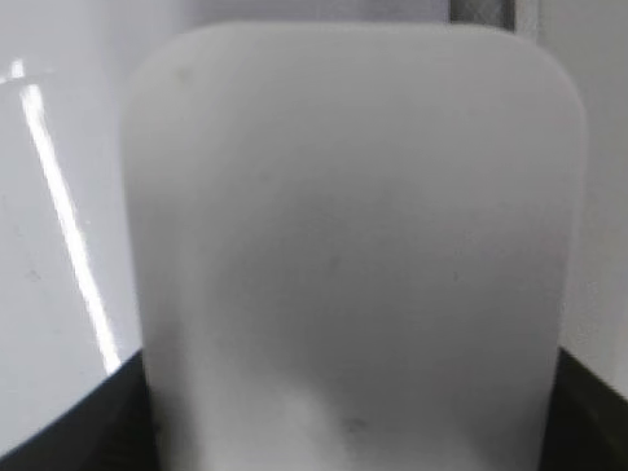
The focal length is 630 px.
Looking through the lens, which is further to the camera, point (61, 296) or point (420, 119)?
point (61, 296)

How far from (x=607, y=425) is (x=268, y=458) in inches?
2.06

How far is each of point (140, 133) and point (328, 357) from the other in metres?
0.042

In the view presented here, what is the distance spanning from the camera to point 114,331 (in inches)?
7.78

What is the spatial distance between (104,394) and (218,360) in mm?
17

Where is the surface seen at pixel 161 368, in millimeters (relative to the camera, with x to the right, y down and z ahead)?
(-23, 20, 100)

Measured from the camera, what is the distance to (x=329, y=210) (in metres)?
0.089

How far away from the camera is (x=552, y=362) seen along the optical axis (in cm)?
9.8

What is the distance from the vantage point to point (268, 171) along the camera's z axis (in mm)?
88

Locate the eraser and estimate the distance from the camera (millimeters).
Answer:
(350, 287), 92 millimeters

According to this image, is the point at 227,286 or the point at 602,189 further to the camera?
the point at 602,189

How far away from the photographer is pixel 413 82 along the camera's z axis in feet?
0.274

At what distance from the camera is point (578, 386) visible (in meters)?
0.091

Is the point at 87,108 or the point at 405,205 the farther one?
the point at 87,108

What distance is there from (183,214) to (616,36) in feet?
0.356

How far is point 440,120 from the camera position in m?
0.084

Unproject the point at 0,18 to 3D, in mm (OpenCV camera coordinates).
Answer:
(-77, -54, 164)

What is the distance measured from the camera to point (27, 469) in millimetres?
78
